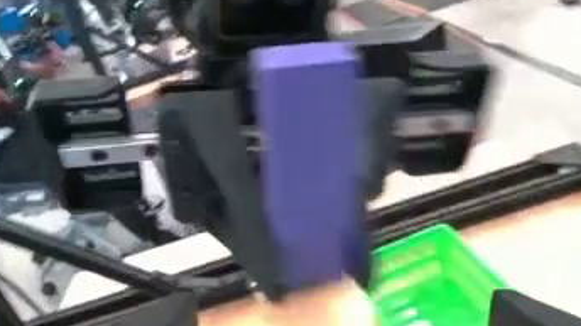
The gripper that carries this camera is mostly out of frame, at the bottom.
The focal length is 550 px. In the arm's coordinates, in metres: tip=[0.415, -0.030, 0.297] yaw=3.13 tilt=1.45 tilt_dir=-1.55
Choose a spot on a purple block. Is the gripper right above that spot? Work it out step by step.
Purple block: pixel (306, 75)
Where the gripper would land: below the image
Gap right in the image ~ 0.002 m
Gap up in the image ~ 0.056 m
Image right, in the arm's axes = (cos(yaw), sin(yaw)) = (cos(3.13), sin(3.13)) = (-1.000, 0.012)
Image up, in the arm's axes = (-sin(yaw), cos(yaw)) = (-0.012, -1.000)
Move = gap right * image right + gap up * image up = 0.002 * (-1.000, 0.012) + 0.056 * (-0.012, -1.000) = (-0.003, -0.056) m
Goal = tip + move = (0.415, -0.030) + (-0.003, -0.056) = (0.412, -0.086) m
Distance to move = sqrt((-0.003)**2 + (-0.056)**2) = 0.056 m
Lined up (within 0.02 m)? 0.056 >= 0.02, so no
